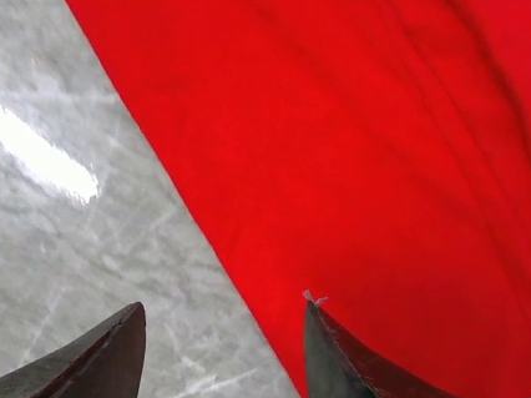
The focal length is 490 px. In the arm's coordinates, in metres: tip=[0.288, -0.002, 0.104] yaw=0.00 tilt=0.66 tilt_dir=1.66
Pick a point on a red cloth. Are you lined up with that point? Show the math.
Red cloth: at (388, 136)
Where the gripper would land if it went straight down: (242, 251)
Error right in the image ≈ 0.066 m
Error up in the image ≈ 0.056 m
Image right, in the arm's axes = (cos(yaw), sin(yaw)) = (cos(0.00), sin(0.00)) = (1.000, 0.000)
Image up, in the arm's axes = (-sin(yaw), cos(yaw)) = (0.000, 1.000)
Move = error right × image right + error up × image up = 0.066 × (1.000, 0.000) + 0.056 × (0.000, 1.000) = (0.066, 0.056) m
New position = tip + move = (0.288, -0.002) + (0.066, 0.056) = (0.354, 0.054) m
Length of the move = √(0.066² + 0.056²) = 0.087 m
Lined up (within 0.02 m)? 0.087 ≥ 0.02, so no
